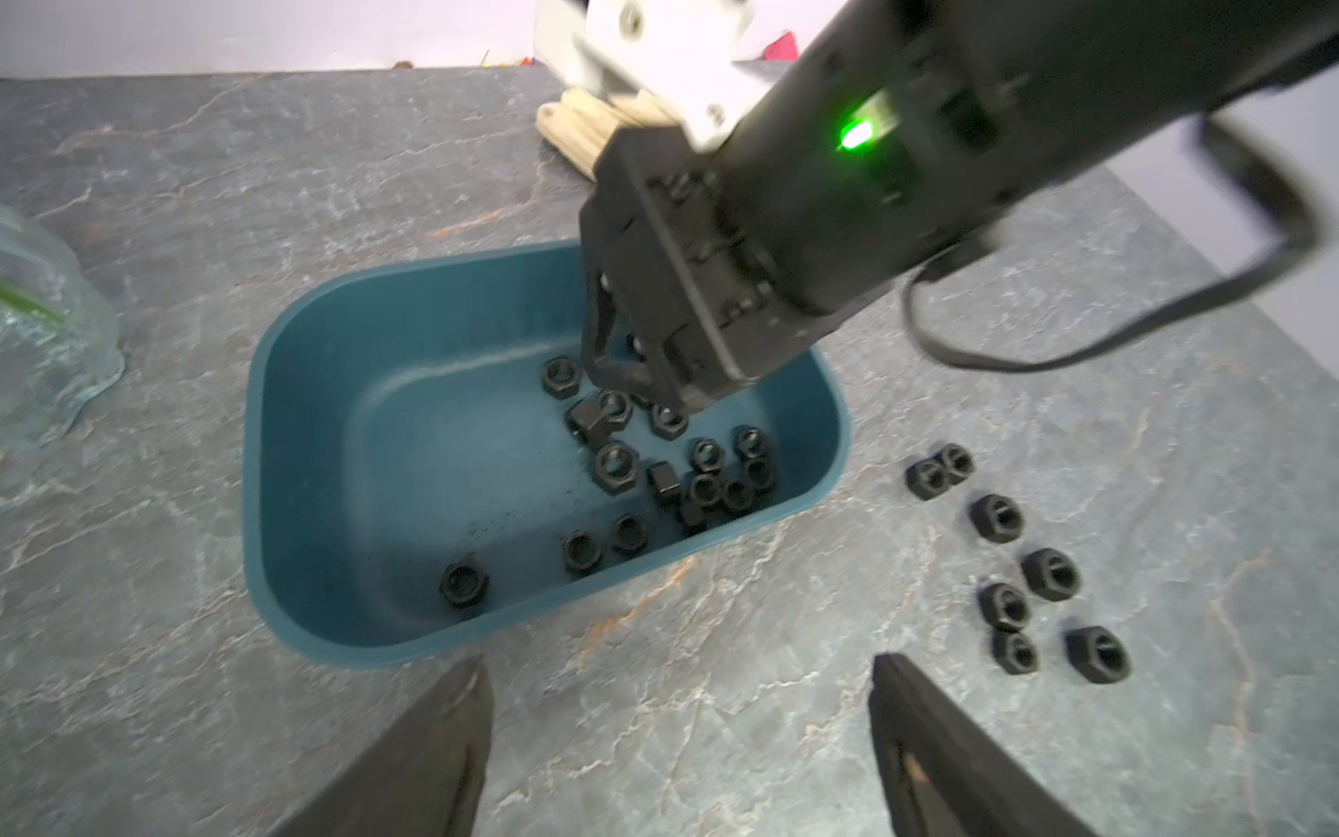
The physical width of the black nut at (1095, 649) comes out to 3.0 cm.
In this image, the depth of the neighbour nut at (560, 376) is roughly 27.8 cm.
The black nut at (1095, 649) is at a depth of 24.7 cm.
